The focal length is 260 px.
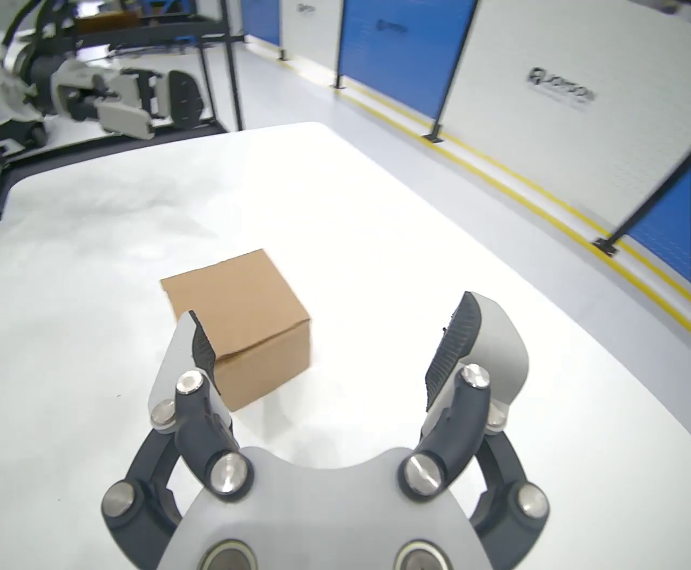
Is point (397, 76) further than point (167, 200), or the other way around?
point (397, 76)

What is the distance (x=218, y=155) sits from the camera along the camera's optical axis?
0.459m

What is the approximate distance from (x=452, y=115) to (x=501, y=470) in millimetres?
2640

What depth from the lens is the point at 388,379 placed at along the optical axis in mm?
247

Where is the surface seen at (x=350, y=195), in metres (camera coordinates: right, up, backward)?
(0.018, 0.144, -0.421)

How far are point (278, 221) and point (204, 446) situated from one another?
1.079 feet

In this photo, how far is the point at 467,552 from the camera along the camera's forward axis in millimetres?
45

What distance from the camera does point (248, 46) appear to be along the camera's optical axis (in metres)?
3.529

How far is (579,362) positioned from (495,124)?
7.269 feet

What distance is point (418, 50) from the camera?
2.106 metres

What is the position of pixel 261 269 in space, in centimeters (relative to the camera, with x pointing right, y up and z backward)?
(-6.2, 1.1, -20.7)

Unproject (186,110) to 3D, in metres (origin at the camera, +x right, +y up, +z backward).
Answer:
(-0.181, 0.207, -0.296)

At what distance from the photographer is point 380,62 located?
94.28 inches

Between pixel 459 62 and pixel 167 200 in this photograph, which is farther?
pixel 459 62

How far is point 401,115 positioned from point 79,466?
116.92 inches

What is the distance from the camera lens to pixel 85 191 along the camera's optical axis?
0.369 m

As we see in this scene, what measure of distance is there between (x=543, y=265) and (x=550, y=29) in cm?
149.5

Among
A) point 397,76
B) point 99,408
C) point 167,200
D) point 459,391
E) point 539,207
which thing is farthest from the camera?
point 397,76

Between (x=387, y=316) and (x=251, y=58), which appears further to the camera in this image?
(x=251, y=58)

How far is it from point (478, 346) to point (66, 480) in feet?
0.949

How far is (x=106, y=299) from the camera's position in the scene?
267 millimetres

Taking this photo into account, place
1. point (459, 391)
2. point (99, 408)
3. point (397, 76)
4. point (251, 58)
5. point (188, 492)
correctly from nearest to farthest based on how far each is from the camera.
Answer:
point (459, 391) < point (188, 492) < point (99, 408) < point (397, 76) < point (251, 58)

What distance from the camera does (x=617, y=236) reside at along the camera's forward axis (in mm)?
1369
